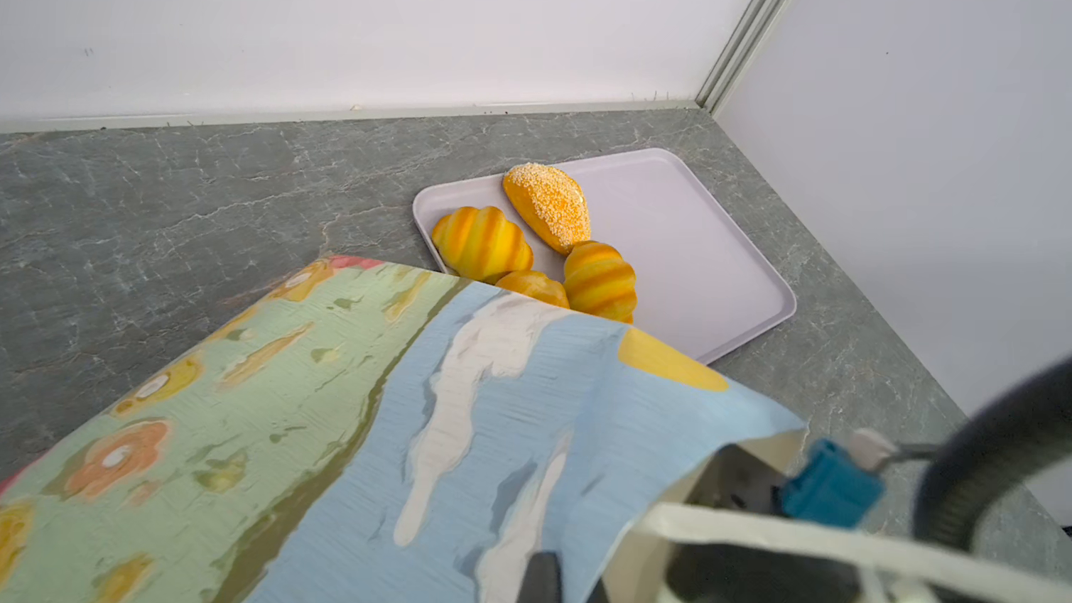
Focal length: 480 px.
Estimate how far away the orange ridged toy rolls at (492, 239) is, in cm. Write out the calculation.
Actual span ≈ 6.7 cm
Endpoints: (450, 261), (519, 227)
Span in the image = √((519 − 450)² + (261 − 227)²) = 77 px
Distance from the camera = focal length × actual span / span in the image = 480 × 6.7 / 77 = 41.8 cm
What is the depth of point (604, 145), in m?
0.63
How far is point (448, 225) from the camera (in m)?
0.43
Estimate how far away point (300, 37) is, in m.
0.46
